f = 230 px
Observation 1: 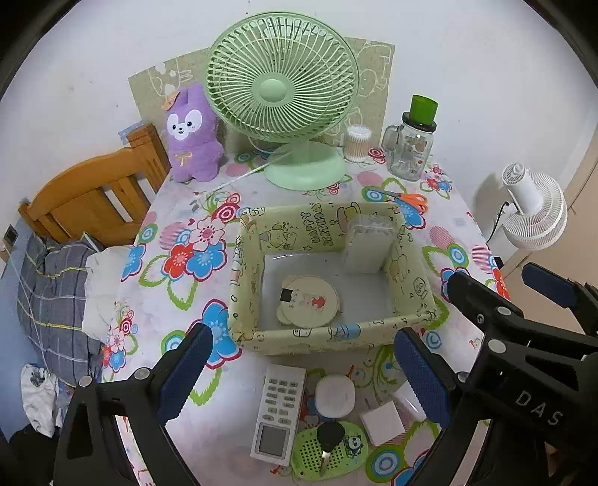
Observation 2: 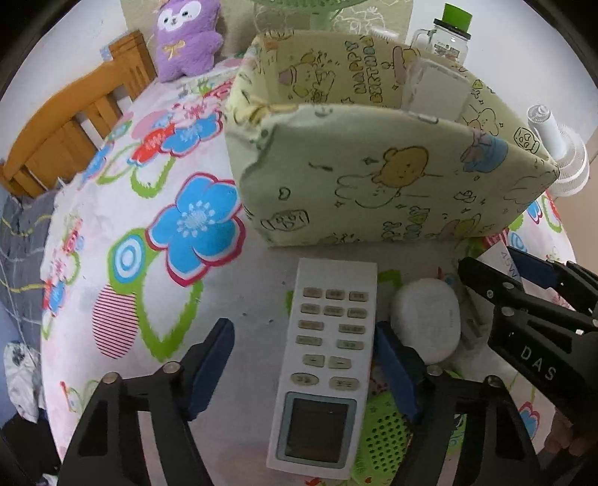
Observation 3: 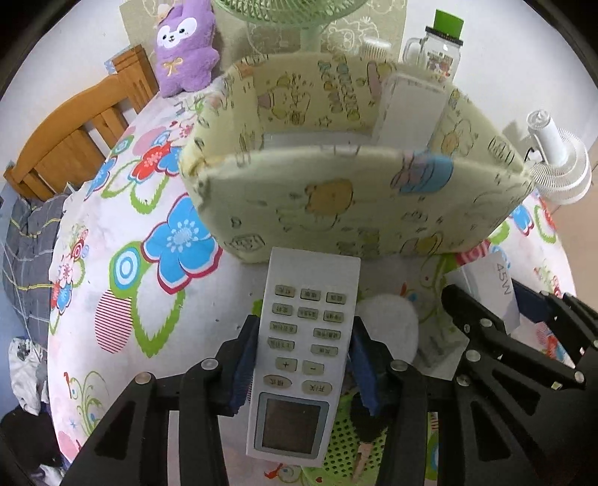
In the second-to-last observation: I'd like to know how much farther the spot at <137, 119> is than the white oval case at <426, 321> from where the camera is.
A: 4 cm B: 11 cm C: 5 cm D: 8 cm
B
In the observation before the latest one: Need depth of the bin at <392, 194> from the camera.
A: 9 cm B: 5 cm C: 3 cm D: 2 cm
A
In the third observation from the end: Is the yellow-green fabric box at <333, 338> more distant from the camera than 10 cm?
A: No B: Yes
B
